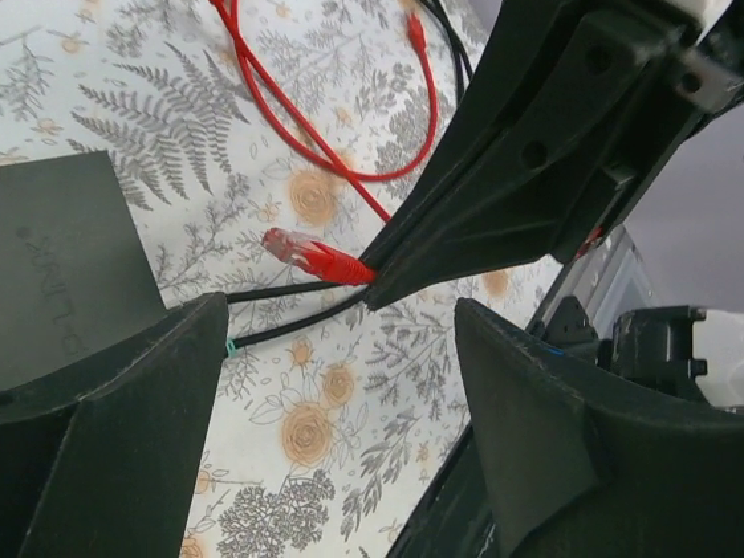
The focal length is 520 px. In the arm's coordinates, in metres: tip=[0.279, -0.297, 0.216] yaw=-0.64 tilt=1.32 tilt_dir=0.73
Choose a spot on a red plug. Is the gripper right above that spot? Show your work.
Red plug: at (296, 249)
Spot straight below the gripper: (130, 374)
Gap right in the image ≈ -0.006 m (measured parallel to the ground, though from here the point appears right of the landing spot)
Gap up in the image ≈ 0.021 m
Image right, in the arm's axes = (cos(yaw), sin(yaw)) = (cos(-0.64), sin(-0.64)) = (0.802, -0.597)
Image up, in the arm's axes = (-sin(yaw), cos(yaw)) = (0.597, 0.802)
Move = gap right × image right + gap up × image up = -0.006 × (0.802, -0.597) + 0.021 × (0.597, 0.802) = (0.008, 0.020) m
Goal = tip + move = (0.279, -0.297) + (0.008, 0.020) = (0.287, -0.277) m
Length of the move = √(0.008² + 0.020²) = 0.022 m
Lined up (within 0.02 m)? 0.022 ≥ 0.02, so no
